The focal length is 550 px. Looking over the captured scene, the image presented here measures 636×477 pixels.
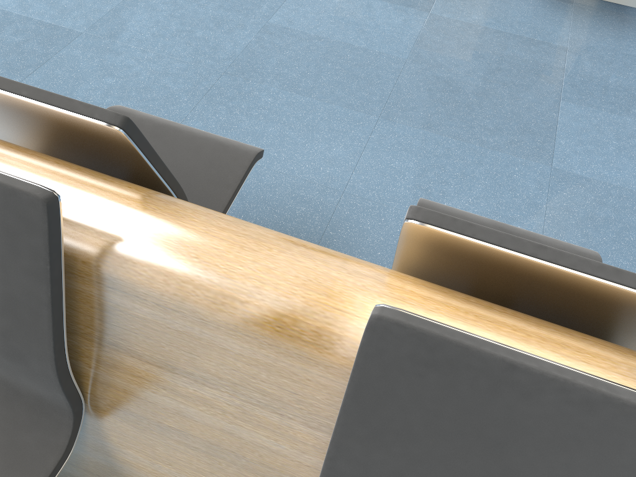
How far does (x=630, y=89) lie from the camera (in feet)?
8.69

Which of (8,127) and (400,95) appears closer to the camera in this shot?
(8,127)

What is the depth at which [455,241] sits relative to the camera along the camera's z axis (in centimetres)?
81

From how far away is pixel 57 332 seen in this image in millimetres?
894

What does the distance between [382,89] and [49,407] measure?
6.38 ft

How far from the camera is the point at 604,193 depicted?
2172 mm

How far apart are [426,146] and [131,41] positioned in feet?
4.85

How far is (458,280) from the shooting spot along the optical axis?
0.98 meters

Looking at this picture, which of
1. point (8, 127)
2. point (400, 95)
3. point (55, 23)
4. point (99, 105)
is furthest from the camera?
point (55, 23)

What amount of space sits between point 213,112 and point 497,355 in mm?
1897

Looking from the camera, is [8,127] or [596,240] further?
[596,240]

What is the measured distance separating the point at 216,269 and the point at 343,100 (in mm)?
1728

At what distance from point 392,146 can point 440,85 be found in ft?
1.70

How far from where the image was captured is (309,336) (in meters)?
0.82

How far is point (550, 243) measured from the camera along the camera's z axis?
1440 mm

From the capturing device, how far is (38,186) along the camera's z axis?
0.79 metres

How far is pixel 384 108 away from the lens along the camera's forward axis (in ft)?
7.93

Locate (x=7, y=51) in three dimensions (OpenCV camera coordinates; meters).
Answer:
(-1.40, -0.84, 2.48)

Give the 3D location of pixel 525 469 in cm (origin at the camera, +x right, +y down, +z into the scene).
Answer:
(27, 30, 72)

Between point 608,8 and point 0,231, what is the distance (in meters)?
3.43

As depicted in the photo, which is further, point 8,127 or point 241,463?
point 8,127

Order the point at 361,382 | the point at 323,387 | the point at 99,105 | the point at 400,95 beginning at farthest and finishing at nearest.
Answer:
the point at 400,95
the point at 99,105
the point at 323,387
the point at 361,382

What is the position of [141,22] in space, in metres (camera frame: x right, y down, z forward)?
(-0.87, -1.07, 2.72)
